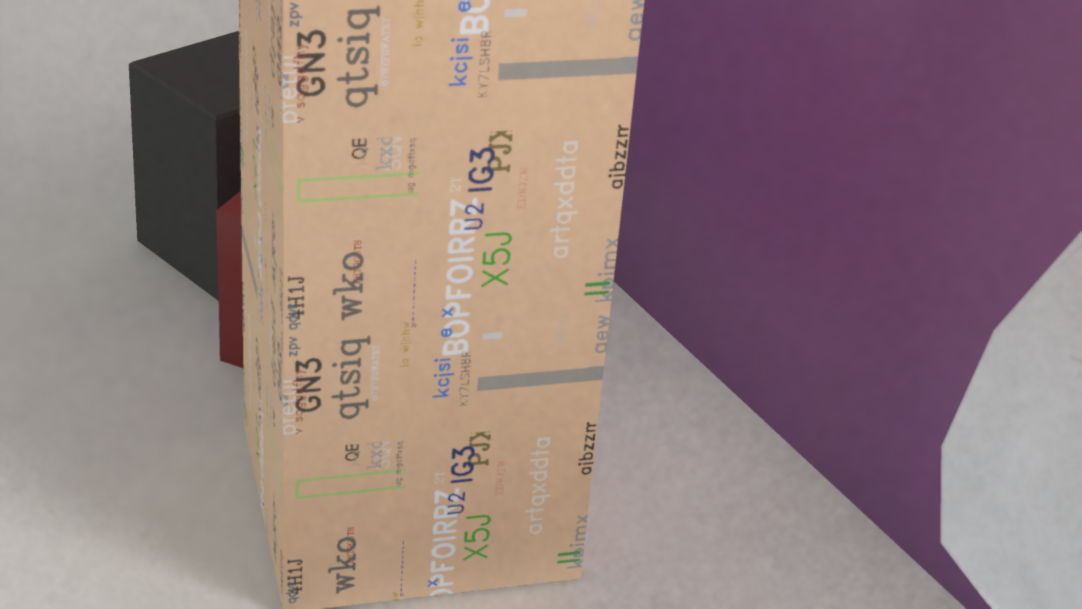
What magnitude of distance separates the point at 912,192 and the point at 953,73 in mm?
32

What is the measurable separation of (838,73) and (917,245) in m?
0.044

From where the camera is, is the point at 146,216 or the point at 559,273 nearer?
the point at 559,273

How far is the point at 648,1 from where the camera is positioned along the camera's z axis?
1.640 feet

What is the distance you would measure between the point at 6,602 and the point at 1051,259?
235 mm

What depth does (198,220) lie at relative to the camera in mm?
517

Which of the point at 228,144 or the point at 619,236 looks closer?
the point at 228,144

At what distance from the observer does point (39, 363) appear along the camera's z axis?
19.46 inches

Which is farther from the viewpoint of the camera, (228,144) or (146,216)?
(146,216)

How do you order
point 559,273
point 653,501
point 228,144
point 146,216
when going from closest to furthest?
1. point 559,273
2. point 653,501
3. point 228,144
4. point 146,216

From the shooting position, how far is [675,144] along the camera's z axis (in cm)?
50.4

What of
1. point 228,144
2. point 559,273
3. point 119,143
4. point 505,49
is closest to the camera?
point 505,49

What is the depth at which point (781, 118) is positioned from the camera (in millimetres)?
460

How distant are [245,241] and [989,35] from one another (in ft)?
0.564

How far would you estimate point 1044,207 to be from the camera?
388 mm

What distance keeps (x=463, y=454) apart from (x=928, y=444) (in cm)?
11.0

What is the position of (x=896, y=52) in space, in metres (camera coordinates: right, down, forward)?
(0.078, -0.055, 0.418)

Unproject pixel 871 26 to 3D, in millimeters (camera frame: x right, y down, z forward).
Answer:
(73, -62, 423)

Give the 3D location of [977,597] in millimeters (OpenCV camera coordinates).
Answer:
(99, 67, 435)

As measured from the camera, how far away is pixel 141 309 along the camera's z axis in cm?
51.9

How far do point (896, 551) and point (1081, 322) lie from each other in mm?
211

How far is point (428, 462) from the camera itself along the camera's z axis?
1.338 feet

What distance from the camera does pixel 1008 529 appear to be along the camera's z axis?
0.260 metres
